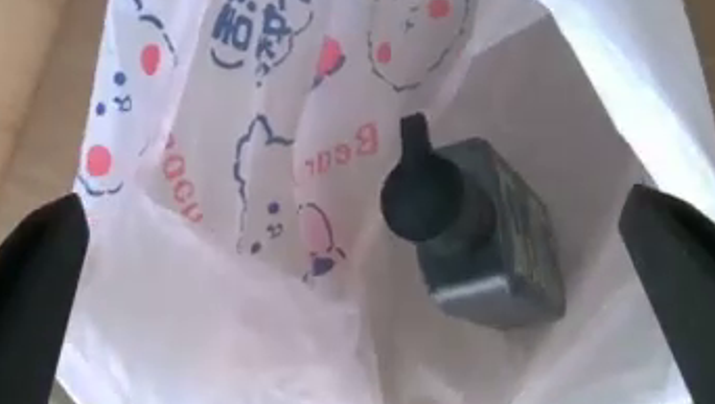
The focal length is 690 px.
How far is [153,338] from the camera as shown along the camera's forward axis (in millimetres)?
271

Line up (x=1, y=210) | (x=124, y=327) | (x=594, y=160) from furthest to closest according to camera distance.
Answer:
1. (x=1, y=210)
2. (x=594, y=160)
3. (x=124, y=327)

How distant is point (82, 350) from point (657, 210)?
0.694 feet

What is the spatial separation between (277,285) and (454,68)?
154 millimetres

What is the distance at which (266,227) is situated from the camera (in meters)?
0.330

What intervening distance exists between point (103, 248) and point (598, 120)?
0.741ft

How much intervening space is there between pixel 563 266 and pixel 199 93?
18.2cm

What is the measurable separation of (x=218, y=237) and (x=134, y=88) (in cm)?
8.2

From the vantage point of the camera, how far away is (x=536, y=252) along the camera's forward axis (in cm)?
29.2

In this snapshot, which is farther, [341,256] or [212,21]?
[341,256]

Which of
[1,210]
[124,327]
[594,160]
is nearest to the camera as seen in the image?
[124,327]

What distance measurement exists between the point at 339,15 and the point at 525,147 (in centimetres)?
11.2

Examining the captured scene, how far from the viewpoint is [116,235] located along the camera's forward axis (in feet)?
0.859

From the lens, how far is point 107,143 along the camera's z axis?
25.0 cm

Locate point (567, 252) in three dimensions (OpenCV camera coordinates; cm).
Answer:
(9.6, 2.4, 32.5)

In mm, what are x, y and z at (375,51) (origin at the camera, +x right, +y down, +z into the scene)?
(8, -76, 358)

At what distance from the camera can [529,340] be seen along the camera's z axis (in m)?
0.319

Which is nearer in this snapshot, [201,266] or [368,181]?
[201,266]

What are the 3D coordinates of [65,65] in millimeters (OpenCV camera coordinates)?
(-243, -113, 557)

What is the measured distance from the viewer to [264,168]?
328 mm

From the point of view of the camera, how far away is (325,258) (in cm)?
35.4

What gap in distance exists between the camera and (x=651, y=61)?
211 mm

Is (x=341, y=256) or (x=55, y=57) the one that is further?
(x=55, y=57)
